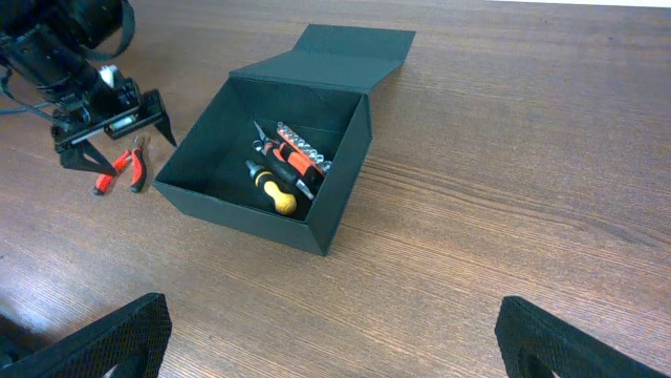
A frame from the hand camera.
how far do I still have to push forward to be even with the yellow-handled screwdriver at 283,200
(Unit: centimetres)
28.4
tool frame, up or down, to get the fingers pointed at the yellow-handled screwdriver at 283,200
down
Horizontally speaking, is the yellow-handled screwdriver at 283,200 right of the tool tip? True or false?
False
